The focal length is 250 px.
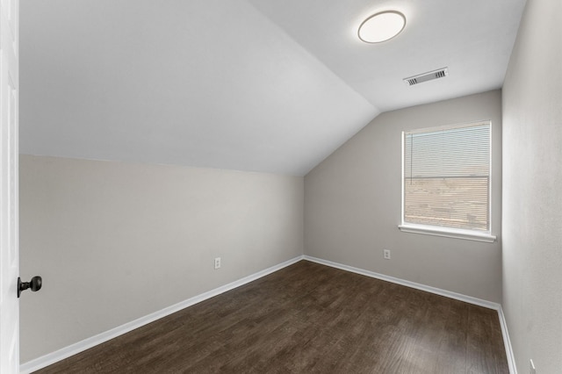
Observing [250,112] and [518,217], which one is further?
[250,112]

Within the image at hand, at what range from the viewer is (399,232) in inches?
132

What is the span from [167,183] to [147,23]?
150 cm

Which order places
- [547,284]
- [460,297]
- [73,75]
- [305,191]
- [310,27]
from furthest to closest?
[305,191] → [460,297] → [310,27] → [73,75] → [547,284]

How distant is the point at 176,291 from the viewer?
2598 mm

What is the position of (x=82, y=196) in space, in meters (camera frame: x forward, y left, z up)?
(1.98, 1.59, -0.07)

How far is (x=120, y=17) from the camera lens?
1.27 meters

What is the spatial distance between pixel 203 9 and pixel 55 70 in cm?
89

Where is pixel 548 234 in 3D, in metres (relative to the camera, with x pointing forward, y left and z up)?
(1.11, -1.20, -0.22)

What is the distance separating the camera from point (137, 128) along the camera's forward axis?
196cm

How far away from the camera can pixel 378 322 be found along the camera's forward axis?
2416mm

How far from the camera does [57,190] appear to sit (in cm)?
186

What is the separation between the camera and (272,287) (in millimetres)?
3189

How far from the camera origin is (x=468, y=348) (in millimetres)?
2049

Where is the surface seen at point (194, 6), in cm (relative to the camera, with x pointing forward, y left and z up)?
(137, 48, 100)

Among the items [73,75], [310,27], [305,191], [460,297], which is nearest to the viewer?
[73,75]

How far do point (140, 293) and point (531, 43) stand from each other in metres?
3.39

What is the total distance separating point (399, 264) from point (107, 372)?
10.7 feet

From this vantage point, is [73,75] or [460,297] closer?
[73,75]

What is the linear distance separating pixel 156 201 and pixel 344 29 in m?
2.19

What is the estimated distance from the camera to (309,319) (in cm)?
247

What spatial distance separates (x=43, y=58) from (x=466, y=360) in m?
3.43

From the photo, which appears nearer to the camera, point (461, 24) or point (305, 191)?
point (461, 24)
